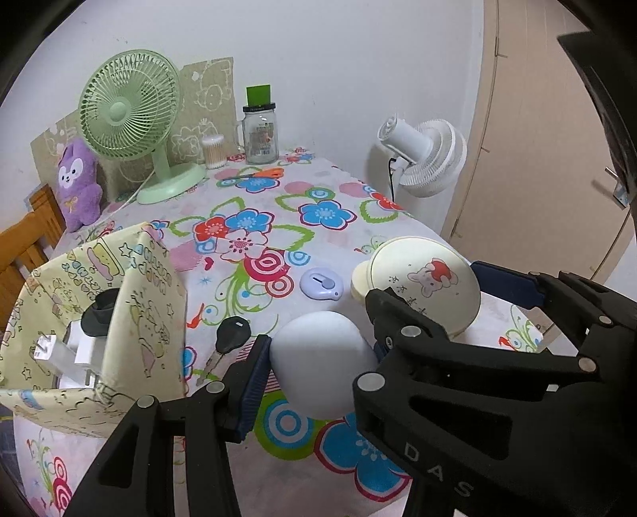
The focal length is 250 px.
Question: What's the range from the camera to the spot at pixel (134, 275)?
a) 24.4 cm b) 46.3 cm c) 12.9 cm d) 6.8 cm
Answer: c

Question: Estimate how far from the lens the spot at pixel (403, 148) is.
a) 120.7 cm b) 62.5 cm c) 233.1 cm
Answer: b

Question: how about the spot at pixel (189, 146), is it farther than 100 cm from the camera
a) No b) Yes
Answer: a

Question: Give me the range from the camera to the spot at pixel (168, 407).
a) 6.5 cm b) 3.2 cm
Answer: a

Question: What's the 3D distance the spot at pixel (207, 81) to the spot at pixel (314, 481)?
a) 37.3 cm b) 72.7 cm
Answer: b

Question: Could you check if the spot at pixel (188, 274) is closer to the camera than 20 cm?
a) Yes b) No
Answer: b

